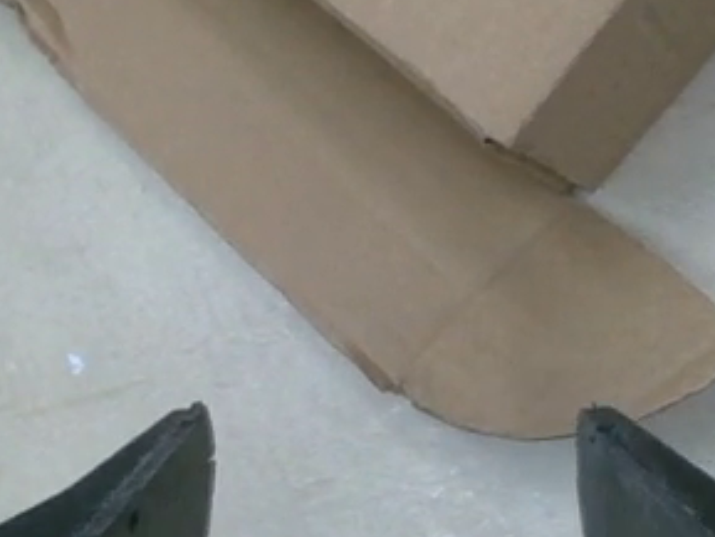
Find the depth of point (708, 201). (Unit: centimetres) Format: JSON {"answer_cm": 21.7}
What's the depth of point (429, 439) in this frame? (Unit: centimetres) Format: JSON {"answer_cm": 24.1}
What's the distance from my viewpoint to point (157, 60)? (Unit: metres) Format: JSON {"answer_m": 0.277}
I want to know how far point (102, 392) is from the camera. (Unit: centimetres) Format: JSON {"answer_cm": 27.9}
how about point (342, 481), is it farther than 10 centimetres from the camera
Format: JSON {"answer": true}
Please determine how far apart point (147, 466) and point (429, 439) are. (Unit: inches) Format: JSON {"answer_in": 5.1}
